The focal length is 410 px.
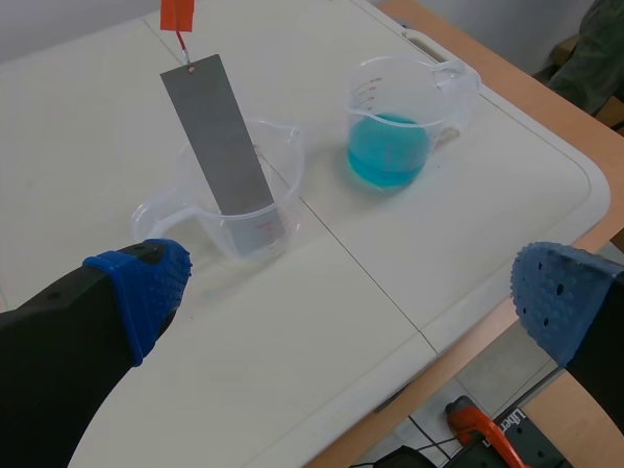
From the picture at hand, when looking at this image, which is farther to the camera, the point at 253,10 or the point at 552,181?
the point at 253,10

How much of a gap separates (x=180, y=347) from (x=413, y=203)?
0.779ft

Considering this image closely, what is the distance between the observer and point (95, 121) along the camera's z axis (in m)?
0.432

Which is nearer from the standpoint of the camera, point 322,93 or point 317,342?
point 317,342

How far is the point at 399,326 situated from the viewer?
0.317m

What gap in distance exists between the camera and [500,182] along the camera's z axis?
39.9 centimetres

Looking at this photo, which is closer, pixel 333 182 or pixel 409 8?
pixel 333 182

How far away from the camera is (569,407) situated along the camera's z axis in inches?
19.01

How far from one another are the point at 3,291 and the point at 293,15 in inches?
18.17

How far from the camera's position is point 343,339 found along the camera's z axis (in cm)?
31.1

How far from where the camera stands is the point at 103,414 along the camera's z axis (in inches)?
10.84

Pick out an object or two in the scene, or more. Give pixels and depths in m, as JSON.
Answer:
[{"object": "plate", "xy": [219, 134], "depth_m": 0.310}]

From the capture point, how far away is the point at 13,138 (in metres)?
0.416

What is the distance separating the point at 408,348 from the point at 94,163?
341 millimetres

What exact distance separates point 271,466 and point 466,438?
31.3cm

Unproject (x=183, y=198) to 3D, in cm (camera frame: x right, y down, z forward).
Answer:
(-9.0, -2.5, 28.9)

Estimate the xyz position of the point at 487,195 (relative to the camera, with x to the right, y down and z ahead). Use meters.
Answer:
(0.167, -0.037, 0.391)

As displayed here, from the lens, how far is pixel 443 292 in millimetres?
334
